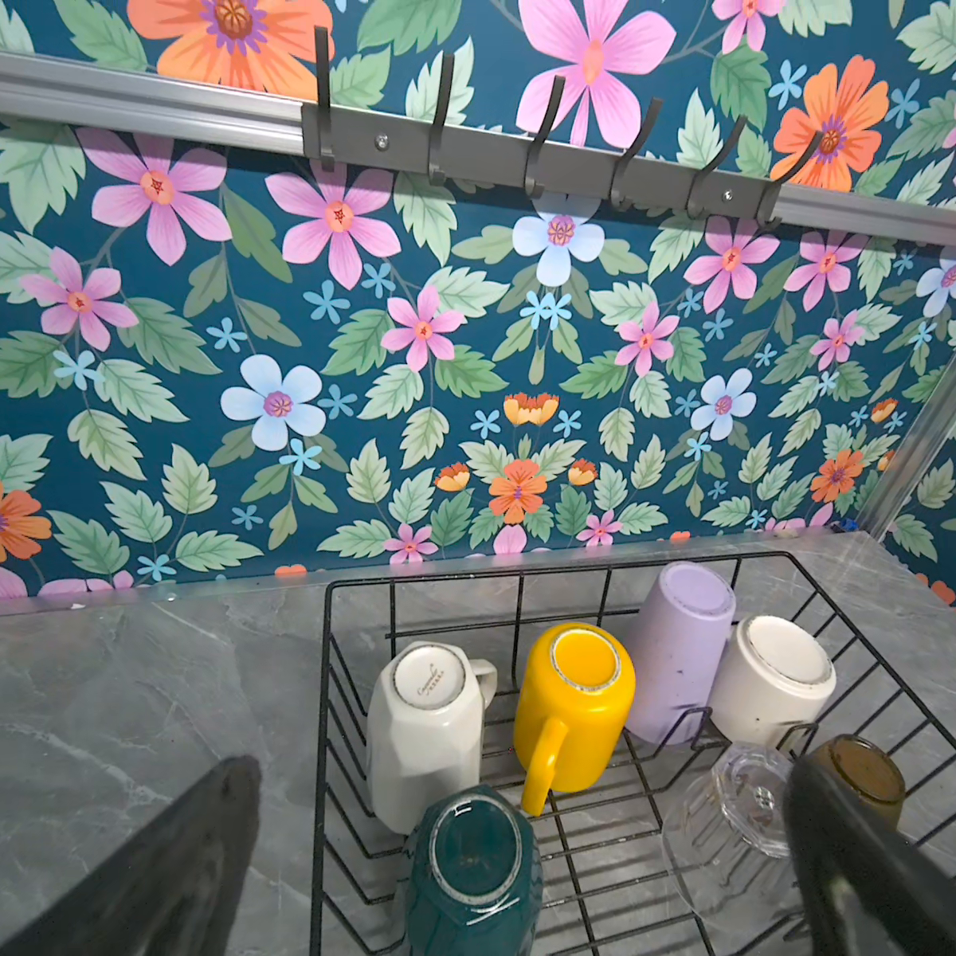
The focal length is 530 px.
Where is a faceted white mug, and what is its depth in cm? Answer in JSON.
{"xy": [427, 726], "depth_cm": 32.1}
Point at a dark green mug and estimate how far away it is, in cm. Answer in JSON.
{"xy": [471, 870], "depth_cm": 26.1}
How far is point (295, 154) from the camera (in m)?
0.373
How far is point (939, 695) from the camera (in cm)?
57.7
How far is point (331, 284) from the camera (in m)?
0.455
